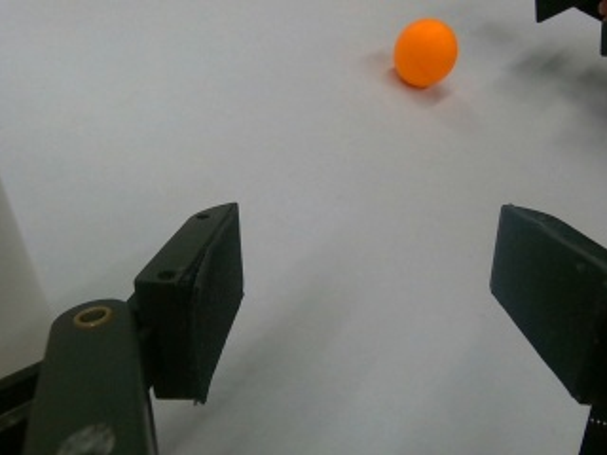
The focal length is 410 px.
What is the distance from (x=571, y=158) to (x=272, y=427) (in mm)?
254

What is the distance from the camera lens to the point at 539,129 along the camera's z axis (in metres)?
0.28

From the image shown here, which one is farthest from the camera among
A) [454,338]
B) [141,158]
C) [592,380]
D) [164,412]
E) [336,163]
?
[336,163]

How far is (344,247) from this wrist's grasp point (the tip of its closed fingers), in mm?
64

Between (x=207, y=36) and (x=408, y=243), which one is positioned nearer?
(x=408, y=243)

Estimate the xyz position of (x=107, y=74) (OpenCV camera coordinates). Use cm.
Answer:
(-9.7, -7.5, 20.8)

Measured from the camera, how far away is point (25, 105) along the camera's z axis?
18.4 centimetres

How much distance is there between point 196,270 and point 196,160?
122 millimetres

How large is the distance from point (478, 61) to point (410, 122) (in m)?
0.12

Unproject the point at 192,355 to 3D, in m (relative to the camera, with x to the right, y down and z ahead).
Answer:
(-0.019, 0.022, 0.072)

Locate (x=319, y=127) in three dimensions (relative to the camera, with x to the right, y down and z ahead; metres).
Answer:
(0.009, -0.053, 0.220)

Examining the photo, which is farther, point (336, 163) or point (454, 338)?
point (336, 163)

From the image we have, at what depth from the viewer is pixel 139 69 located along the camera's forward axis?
0.22m

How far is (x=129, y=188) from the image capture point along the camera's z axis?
169 mm

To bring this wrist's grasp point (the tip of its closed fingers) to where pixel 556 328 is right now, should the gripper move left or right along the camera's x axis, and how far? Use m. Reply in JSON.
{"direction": "right", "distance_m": 0.034}

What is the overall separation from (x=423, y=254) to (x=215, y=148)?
0.11 m

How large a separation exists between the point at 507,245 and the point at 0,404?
102mm

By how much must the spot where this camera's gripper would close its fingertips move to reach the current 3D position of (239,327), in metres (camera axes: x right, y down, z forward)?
(-0.038, 0.032, 0.033)

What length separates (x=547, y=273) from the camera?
8.2 cm

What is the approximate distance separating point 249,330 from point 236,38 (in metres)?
0.19

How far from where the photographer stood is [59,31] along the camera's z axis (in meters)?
0.22

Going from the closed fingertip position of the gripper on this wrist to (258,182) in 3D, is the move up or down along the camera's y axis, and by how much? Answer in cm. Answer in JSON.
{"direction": "up", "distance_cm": 2.2}

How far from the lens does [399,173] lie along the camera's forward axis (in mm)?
212

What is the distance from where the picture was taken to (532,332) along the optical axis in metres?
0.09

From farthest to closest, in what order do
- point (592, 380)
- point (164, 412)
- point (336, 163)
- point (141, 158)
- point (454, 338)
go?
point (336, 163) > point (141, 158) > point (454, 338) > point (164, 412) > point (592, 380)

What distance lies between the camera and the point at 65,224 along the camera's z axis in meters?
0.15

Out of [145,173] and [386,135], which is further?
[386,135]
